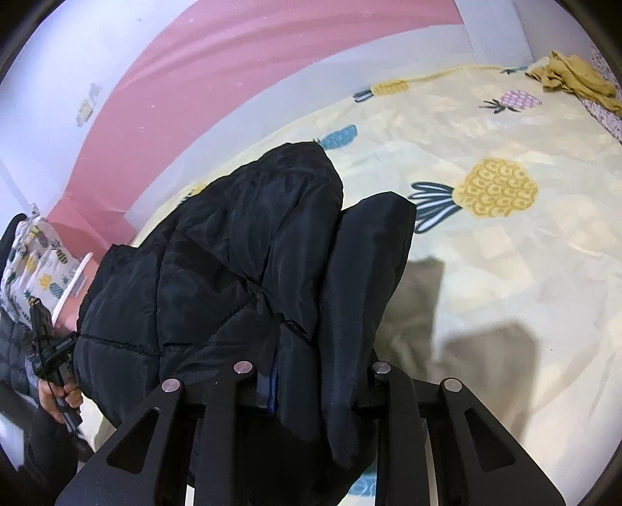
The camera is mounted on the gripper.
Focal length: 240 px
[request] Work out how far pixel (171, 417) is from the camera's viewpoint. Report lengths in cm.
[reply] 5.1 cm
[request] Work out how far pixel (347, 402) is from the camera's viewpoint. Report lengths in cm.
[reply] 7.4 cm
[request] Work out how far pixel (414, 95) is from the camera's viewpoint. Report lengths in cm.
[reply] 47.8 cm
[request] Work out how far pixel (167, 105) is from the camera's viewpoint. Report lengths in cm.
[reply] 61.1 cm
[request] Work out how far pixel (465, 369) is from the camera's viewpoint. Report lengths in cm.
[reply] 13.4 cm
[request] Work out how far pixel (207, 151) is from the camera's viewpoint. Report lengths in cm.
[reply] 76.7 cm
